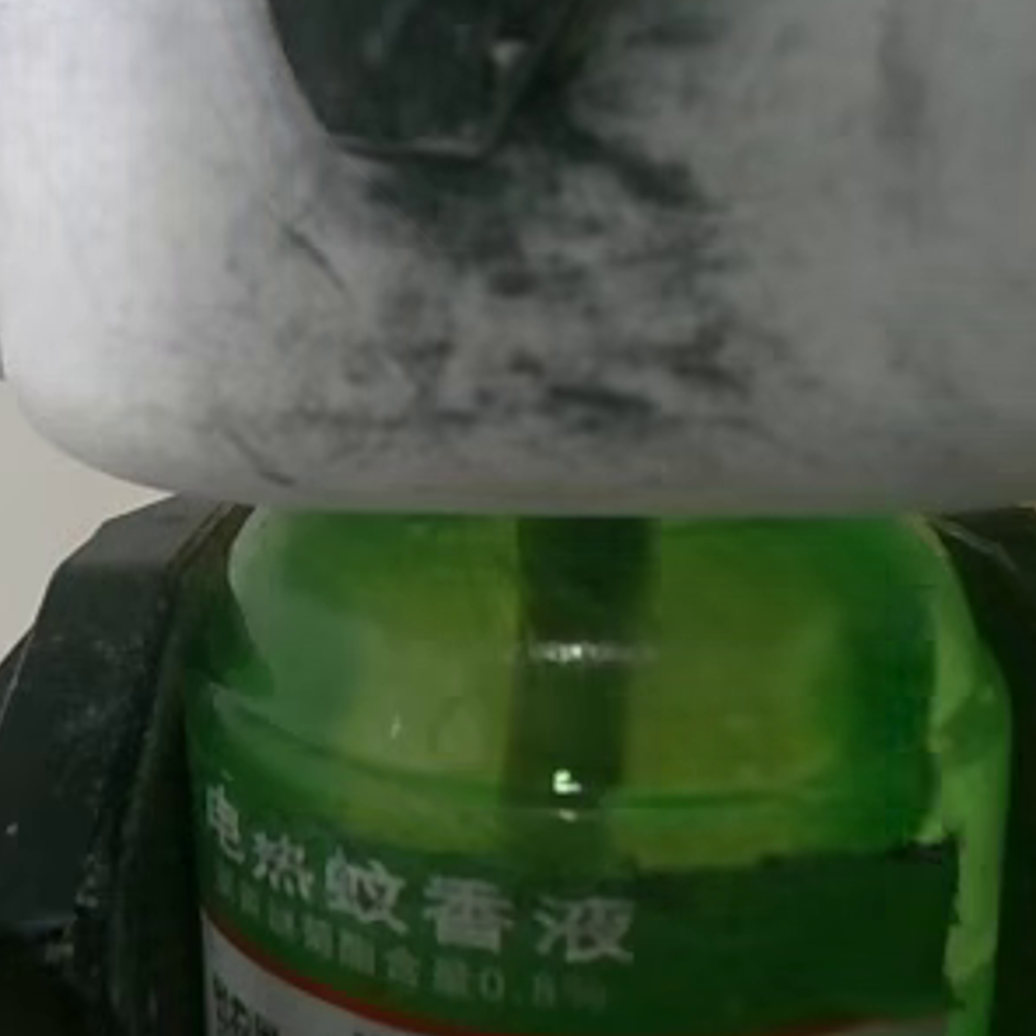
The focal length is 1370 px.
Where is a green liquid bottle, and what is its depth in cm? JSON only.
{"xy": [579, 908], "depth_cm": 5.6}
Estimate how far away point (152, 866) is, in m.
0.063
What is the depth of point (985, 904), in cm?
6.3
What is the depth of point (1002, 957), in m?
0.070
